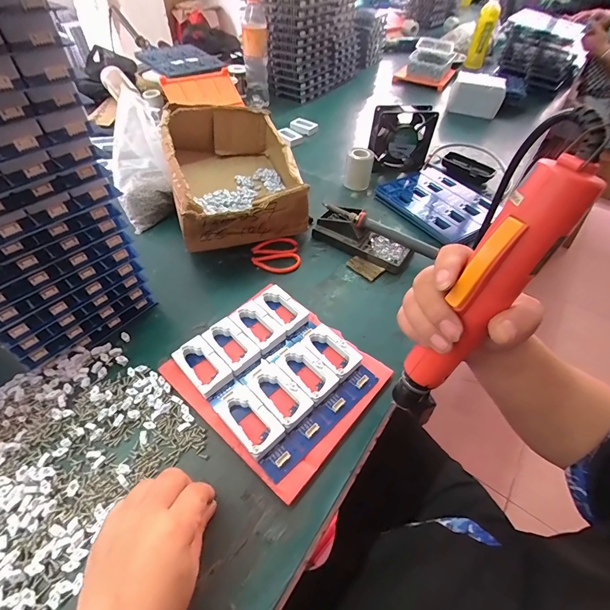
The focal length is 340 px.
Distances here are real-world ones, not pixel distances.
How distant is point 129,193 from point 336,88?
81.2 centimetres

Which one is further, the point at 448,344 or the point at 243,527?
the point at 243,527

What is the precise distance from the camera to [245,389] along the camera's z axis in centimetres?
37.1

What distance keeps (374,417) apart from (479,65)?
1.480 meters

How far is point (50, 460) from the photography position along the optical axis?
0.335 meters

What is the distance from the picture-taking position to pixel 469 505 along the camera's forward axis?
0.484 metres

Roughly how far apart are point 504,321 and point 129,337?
0.417 metres

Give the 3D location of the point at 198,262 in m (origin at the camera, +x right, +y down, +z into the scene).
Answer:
(-0.168, -0.067, 0.529)

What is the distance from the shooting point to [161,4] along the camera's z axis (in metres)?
2.022

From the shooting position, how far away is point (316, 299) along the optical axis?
0.486 meters

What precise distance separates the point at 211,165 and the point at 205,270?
0.851 ft

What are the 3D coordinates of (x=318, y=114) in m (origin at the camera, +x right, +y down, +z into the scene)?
(0.040, -0.563, 0.993)

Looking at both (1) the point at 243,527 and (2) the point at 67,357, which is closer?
(1) the point at 243,527

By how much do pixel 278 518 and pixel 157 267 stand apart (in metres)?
0.384

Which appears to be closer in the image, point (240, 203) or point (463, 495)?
point (463, 495)

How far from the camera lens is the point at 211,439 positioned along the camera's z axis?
357mm

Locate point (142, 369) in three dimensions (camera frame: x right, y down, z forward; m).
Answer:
(-0.196, 0.078, 0.404)

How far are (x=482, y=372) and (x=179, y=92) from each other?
0.852m

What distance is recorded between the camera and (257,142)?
2.182 ft

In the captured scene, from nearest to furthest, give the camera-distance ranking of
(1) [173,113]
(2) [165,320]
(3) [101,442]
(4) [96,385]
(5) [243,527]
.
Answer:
(5) [243,527] < (3) [101,442] < (4) [96,385] < (2) [165,320] < (1) [173,113]

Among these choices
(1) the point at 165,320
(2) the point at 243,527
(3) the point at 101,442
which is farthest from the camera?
(1) the point at 165,320

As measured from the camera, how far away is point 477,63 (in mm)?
1267

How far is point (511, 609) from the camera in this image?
24.1 cm
